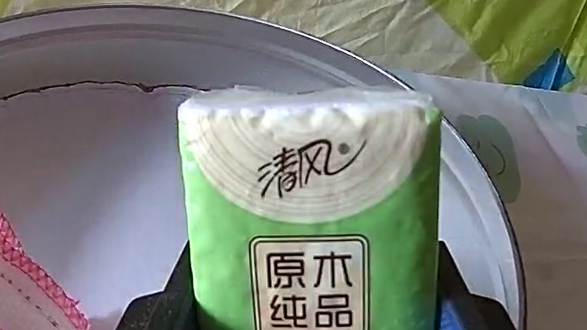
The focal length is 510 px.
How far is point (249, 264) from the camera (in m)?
0.092
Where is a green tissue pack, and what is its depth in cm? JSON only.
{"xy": [313, 196], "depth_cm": 9.1}
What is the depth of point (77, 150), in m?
0.225
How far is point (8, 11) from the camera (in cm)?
30.8
